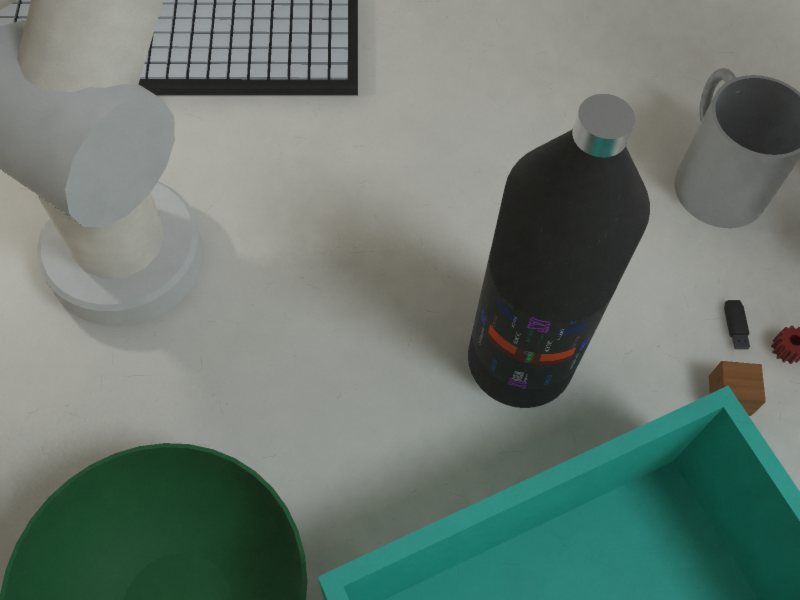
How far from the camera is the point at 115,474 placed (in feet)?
2.111

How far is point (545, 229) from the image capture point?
52.9cm

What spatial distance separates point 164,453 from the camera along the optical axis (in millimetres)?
640

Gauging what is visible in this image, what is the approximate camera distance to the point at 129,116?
595 mm

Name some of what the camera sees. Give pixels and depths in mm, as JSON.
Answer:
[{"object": "block", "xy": [740, 383], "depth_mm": 720}, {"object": "plug", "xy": [737, 324], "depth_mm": 770}]

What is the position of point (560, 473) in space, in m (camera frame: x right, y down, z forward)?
(0.103, 0.111, 0.591)

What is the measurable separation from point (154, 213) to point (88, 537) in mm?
250

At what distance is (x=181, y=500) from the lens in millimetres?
671

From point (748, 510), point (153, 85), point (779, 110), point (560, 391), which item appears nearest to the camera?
point (748, 510)

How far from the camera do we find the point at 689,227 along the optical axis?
82.4cm

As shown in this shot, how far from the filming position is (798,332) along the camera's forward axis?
758 millimetres

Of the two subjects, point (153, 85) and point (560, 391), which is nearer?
point (560, 391)

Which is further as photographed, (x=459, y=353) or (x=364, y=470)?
(x=459, y=353)

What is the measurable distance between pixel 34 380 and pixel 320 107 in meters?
0.356

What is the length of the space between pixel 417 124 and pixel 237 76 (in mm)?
175

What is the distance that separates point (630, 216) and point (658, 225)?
0.313 meters

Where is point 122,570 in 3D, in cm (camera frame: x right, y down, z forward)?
(-20.0, 19.5, 66.5)

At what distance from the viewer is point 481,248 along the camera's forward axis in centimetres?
80.8
